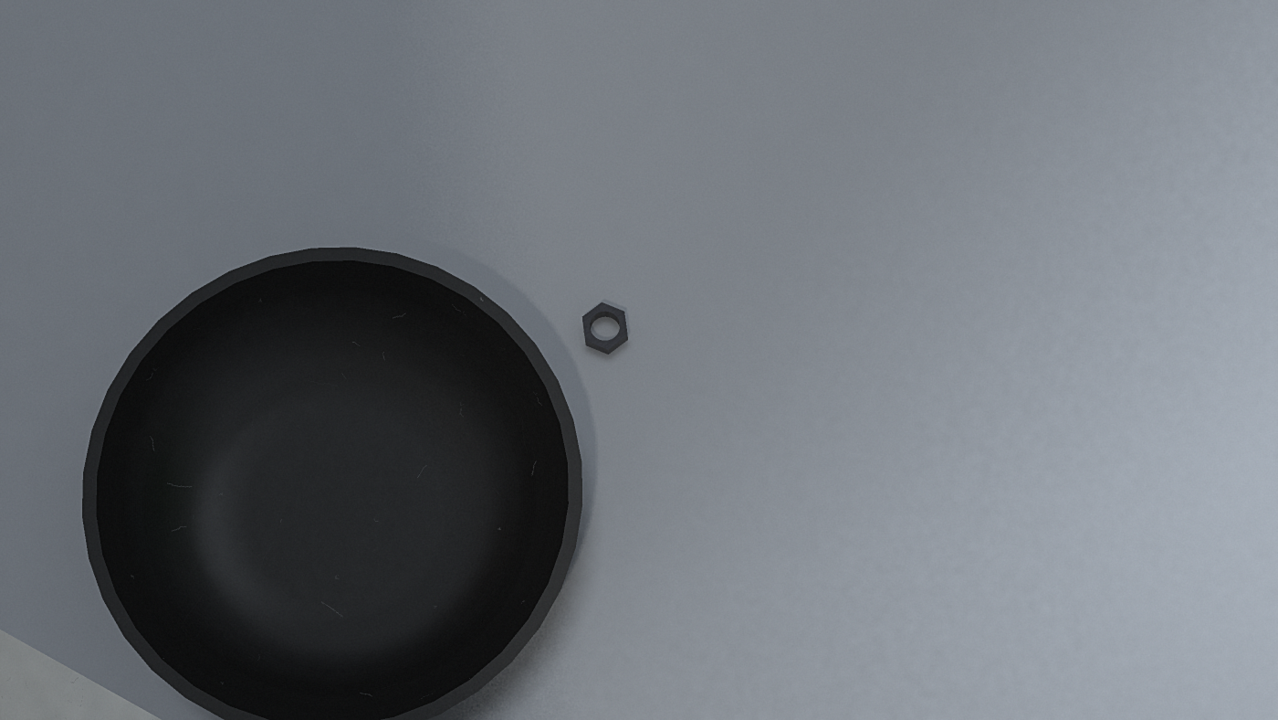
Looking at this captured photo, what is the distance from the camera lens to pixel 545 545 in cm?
58.2

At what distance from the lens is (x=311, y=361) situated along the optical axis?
23.85 inches

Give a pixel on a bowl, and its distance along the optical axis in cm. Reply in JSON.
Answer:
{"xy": [332, 490], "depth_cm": 60.2}

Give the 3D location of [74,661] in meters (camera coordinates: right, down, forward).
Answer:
(-0.124, 0.066, 0.598)

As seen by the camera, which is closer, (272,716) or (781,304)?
(272,716)

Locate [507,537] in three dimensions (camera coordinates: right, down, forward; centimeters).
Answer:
(-2.9, 3.9, 59.4)

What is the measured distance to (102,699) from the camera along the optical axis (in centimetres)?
40.1

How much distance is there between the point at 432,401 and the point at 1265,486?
18.7 cm

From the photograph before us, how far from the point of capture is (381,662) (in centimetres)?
58.9

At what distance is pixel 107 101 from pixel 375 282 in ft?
0.279

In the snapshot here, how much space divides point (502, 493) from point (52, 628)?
0.104 metres

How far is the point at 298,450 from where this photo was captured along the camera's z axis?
1.983 feet

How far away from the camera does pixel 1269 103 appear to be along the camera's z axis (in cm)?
62.7

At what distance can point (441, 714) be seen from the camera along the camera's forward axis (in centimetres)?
59.5

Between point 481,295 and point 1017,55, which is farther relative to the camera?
point 1017,55

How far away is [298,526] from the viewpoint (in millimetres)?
601

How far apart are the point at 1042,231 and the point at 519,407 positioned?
0.128 m
